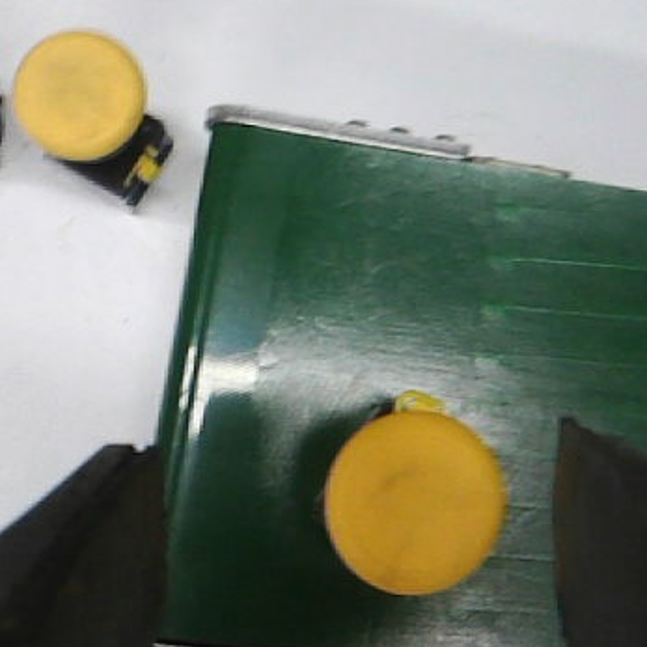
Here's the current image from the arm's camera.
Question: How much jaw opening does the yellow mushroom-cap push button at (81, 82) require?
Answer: 3.7 cm

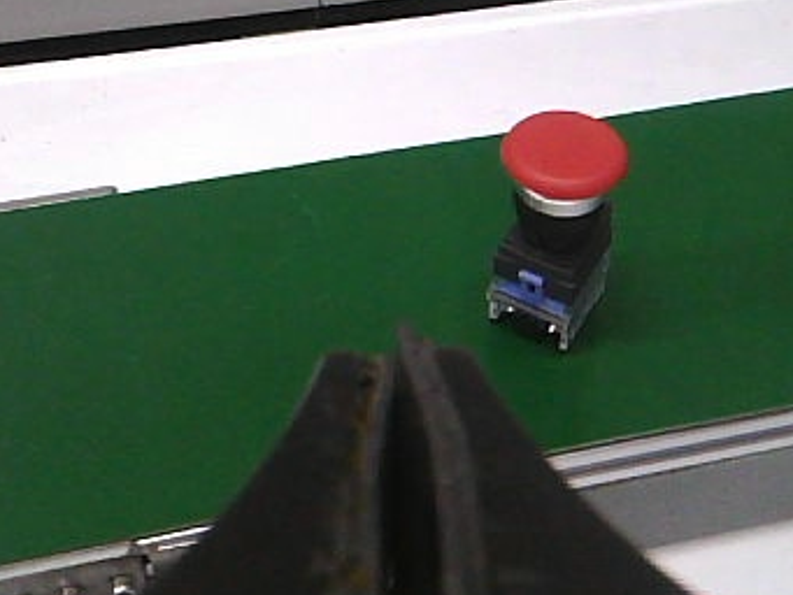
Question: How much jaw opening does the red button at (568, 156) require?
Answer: 3.8 cm

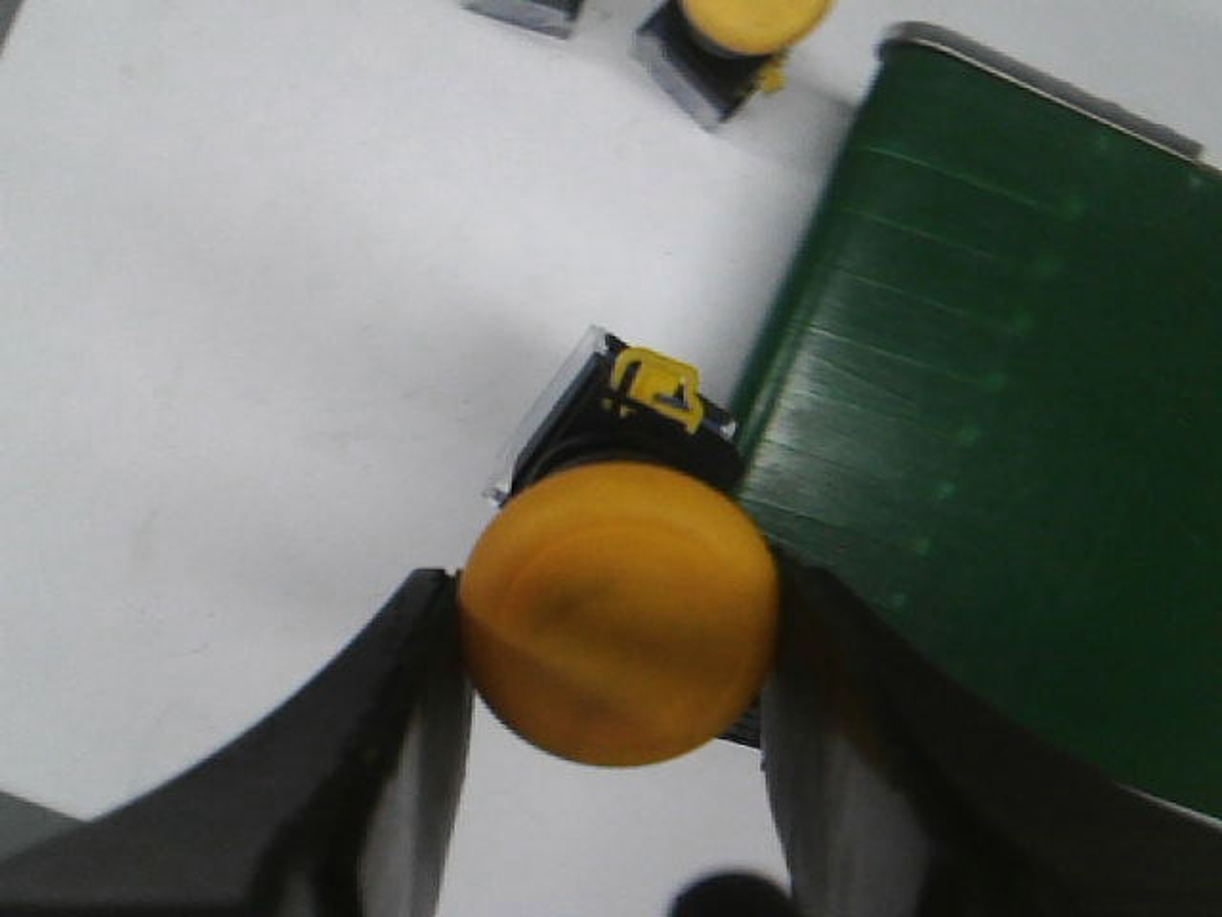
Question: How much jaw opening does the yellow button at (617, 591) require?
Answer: 3.9 cm

